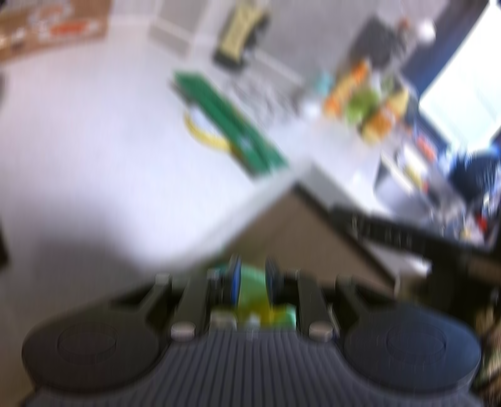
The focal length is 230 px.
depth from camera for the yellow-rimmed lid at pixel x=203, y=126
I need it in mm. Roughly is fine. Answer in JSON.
{"result_mm": 299}

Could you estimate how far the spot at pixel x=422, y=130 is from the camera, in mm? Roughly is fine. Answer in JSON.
{"result_mm": 746}

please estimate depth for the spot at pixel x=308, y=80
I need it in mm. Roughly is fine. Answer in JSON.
{"result_mm": 537}

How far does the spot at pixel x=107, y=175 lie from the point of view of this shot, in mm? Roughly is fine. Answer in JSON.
{"result_mm": 203}

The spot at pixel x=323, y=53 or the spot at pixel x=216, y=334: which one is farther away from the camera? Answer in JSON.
{"result": "spot at pixel x=323, y=53"}

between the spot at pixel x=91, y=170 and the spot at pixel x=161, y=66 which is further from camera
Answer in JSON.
{"result": "spot at pixel x=161, y=66"}

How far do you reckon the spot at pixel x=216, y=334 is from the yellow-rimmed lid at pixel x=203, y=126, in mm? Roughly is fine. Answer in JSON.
{"result_mm": 284}

